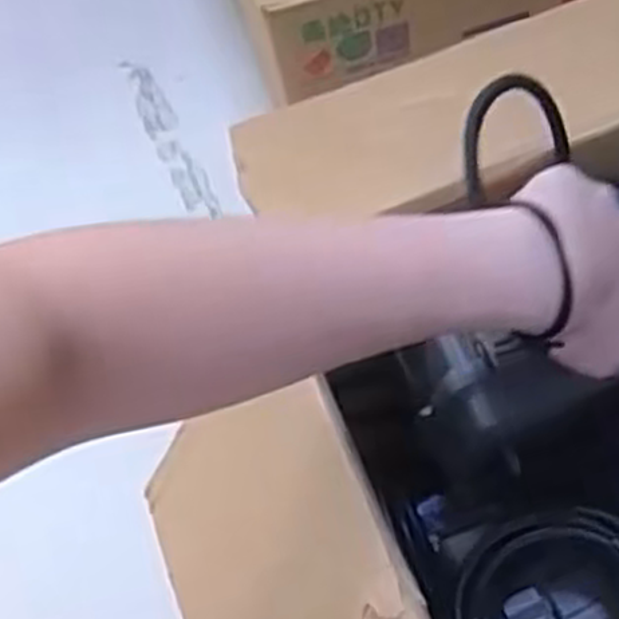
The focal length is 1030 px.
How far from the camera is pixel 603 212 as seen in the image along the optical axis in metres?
0.453

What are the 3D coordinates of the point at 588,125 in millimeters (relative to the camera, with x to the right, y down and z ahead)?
(150, -98, 550)

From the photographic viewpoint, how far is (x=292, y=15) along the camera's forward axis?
1009 mm

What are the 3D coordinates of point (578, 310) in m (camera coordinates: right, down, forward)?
(0.113, 0.000, 0.425)

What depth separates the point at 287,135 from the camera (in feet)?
2.314

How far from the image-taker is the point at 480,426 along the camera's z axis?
1.636ft

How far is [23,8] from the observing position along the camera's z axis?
4.798 ft

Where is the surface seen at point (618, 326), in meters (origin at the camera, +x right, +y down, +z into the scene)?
(0.138, 0.007, 0.451)

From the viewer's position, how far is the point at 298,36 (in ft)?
3.361

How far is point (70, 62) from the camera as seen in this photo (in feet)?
4.614

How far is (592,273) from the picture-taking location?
42.6 cm

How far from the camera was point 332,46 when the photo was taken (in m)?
1.039
